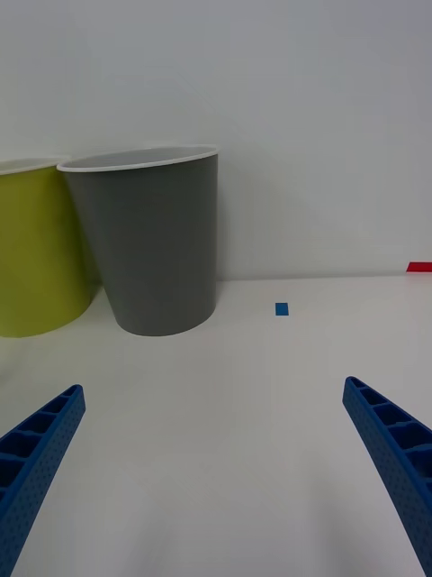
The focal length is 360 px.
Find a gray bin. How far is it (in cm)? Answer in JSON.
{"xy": [152, 233], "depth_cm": 42.1}
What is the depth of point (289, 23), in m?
0.44
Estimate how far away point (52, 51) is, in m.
0.52
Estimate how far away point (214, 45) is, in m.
0.47
